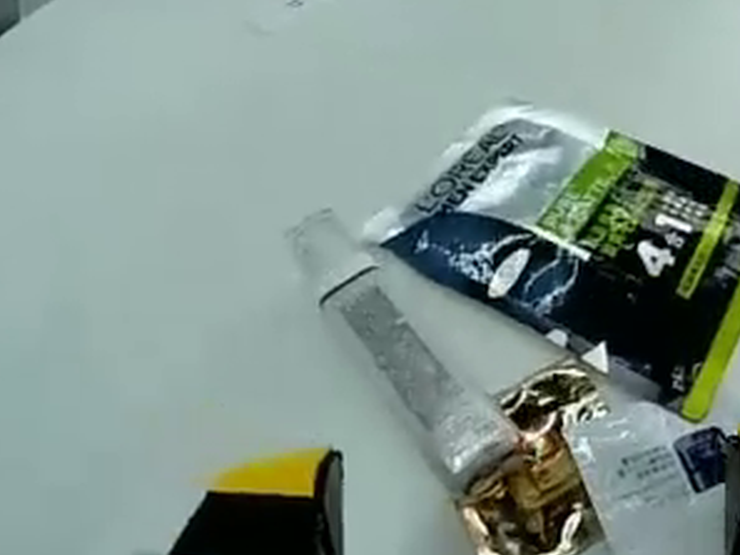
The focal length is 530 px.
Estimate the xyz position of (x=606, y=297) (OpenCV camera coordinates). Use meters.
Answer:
(0.090, 0.009, 0.187)

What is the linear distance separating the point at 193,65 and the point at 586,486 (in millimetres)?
383

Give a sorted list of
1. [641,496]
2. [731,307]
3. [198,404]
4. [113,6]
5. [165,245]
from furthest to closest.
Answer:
1. [113,6]
2. [165,245]
3. [198,404]
4. [731,307]
5. [641,496]

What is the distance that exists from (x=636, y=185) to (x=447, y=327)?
4.25 inches

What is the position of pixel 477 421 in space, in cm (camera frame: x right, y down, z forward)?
(2.9, 4.2, 14.8)

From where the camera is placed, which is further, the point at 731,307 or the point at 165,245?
the point at 165,245

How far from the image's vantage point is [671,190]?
0.206m

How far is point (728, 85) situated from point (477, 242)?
7.40 inches

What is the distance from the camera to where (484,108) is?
0.269 metres

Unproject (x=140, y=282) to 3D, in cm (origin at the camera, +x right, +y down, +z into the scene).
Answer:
(-12.1, 0.6, 25.6)

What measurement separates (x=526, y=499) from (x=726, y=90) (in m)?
0.251

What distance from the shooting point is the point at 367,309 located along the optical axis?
0.591 feet

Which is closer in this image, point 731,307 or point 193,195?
point 731,307

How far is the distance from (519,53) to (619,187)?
5.09 inches

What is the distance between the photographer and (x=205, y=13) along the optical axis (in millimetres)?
437

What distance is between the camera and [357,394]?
19.6 centimetres

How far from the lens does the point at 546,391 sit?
17.6cm

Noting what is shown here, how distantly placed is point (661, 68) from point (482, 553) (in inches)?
10.94

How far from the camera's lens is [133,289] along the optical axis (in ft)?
0.833

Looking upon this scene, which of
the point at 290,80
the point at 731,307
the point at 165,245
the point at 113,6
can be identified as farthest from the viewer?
the point at 113,6

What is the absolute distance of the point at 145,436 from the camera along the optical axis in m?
0.206

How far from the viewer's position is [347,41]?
1.122ft
